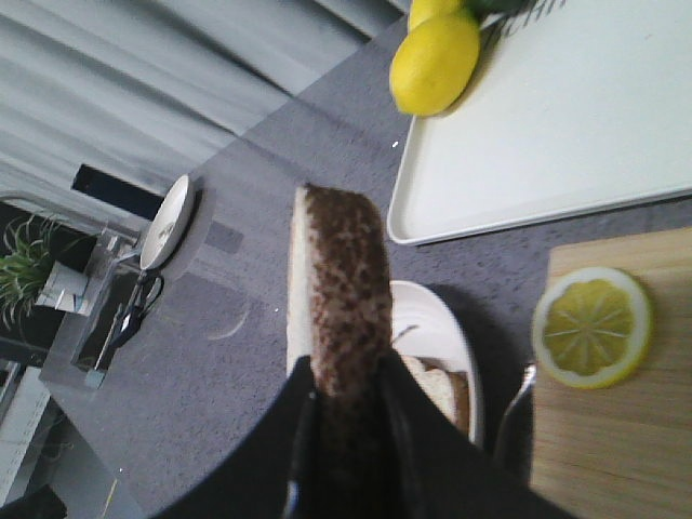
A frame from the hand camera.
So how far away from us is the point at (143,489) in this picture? 65.7 cm
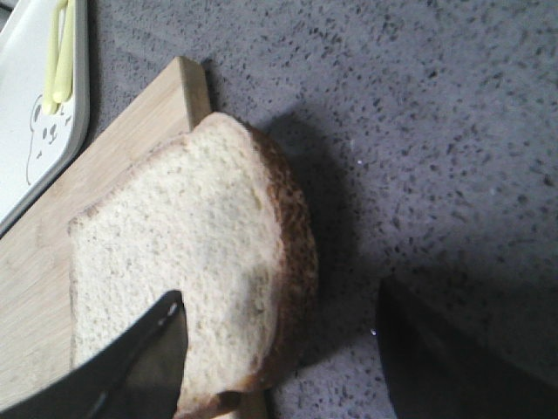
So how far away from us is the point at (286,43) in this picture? 19.2 cm
